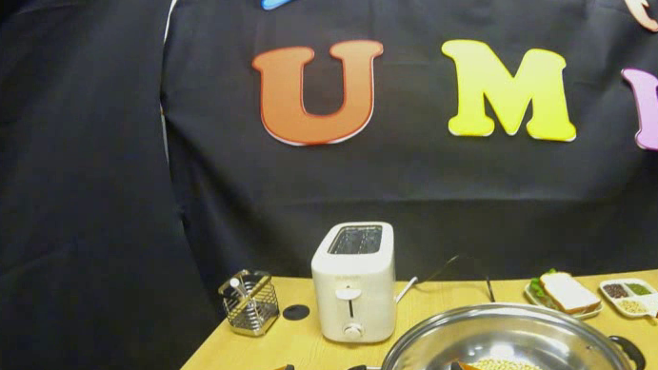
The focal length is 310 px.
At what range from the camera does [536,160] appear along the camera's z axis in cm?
61.4

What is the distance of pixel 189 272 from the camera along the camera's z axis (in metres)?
0.713

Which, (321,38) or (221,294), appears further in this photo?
(321,38)

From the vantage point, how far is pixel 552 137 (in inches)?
23.79

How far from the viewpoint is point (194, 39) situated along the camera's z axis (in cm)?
73.2

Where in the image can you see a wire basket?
(249, 302)

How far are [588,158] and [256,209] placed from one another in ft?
2.841

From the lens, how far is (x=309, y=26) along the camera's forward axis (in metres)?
0.689

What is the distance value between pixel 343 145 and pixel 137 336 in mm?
713

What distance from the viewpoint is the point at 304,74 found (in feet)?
2.309

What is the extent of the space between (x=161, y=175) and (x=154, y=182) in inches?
1.11

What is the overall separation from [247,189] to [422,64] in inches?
21.46

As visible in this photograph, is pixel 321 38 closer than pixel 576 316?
No

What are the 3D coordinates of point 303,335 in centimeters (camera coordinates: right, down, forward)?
(-5.2, 28.2, 45.2)

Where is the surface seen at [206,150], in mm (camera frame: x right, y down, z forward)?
(-321, -112, 750)

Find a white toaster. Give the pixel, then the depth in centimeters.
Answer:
(352, 279), 39.7 centimeters

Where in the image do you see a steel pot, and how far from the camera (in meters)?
(535, 340), 0.250 meters

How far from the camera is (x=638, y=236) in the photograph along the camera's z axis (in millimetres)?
527

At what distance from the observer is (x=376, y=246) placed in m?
0.469
